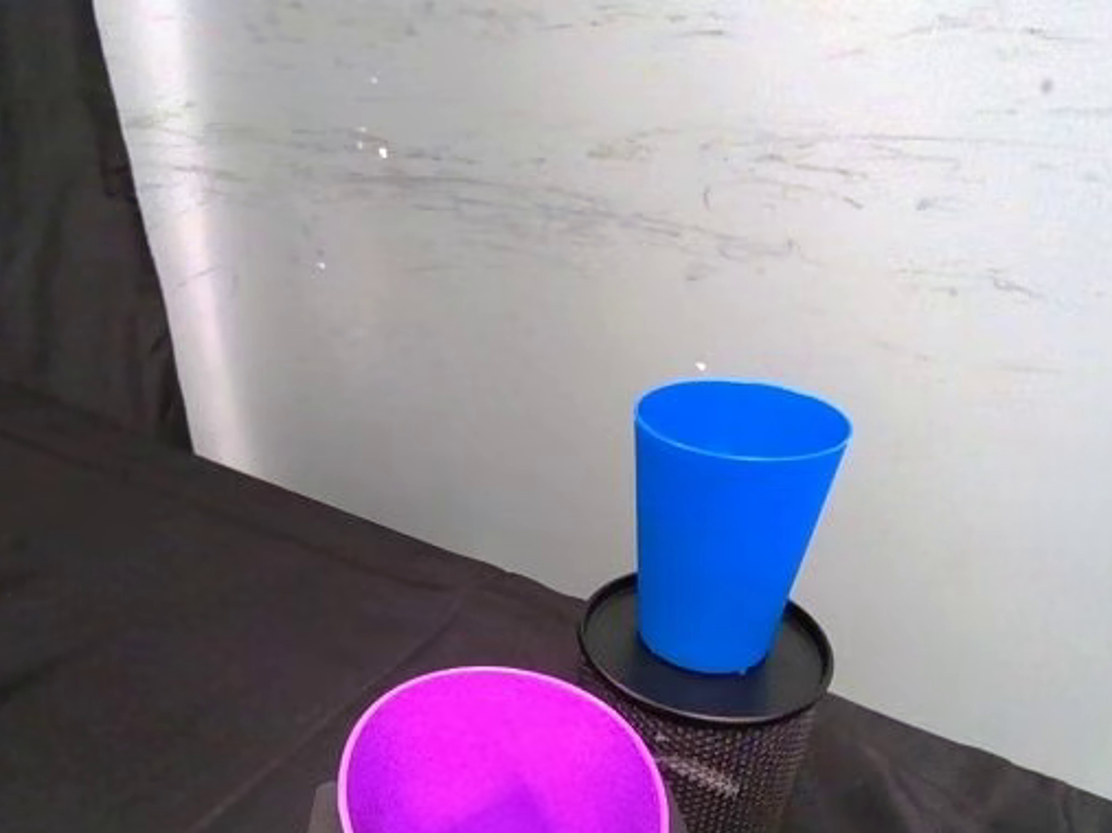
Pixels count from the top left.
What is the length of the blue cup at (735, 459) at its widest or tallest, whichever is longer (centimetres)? 9.6 centimetres
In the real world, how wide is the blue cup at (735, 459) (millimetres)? 51 millimetres
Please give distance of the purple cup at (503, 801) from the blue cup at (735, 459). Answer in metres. 0.122 metres
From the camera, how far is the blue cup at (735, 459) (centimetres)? 23.7 centimetres
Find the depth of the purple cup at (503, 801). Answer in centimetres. 16.6 centimetres
